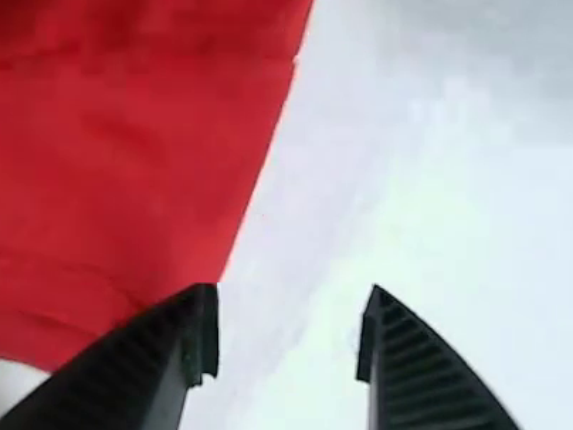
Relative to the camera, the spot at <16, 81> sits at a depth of 19cm.
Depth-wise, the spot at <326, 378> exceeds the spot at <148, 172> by 4cm.
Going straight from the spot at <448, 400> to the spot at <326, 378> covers 15cm.
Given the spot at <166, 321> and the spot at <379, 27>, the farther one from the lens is the spot at <379, 27>.
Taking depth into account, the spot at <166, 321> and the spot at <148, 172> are 10cm apart.
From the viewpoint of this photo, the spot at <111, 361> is 11cm away.
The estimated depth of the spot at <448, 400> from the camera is 10cm.
